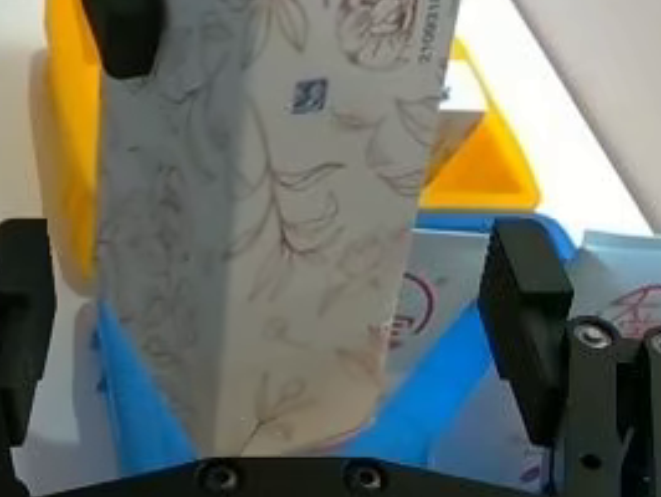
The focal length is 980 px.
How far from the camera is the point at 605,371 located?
6.16 inches

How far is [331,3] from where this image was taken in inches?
4.99

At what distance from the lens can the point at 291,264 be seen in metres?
0.149

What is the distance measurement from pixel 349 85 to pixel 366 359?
54 mm

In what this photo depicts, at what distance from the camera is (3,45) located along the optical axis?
1.726 ft

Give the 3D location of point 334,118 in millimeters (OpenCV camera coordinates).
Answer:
(0, -18, 138)

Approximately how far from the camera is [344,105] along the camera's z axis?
13.7 cm

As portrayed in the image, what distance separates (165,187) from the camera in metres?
0.159

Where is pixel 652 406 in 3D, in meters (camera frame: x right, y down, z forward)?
(0.047, 0.023, 0.151)

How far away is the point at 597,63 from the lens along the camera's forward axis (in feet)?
2.290

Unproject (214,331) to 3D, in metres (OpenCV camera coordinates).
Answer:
(-0.018, 0.013, 0.152)

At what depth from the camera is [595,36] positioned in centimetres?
69.8

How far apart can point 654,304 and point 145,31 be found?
8.60 inches

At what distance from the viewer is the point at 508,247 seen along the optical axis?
0.579 ft

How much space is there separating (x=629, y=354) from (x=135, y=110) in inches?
3.52
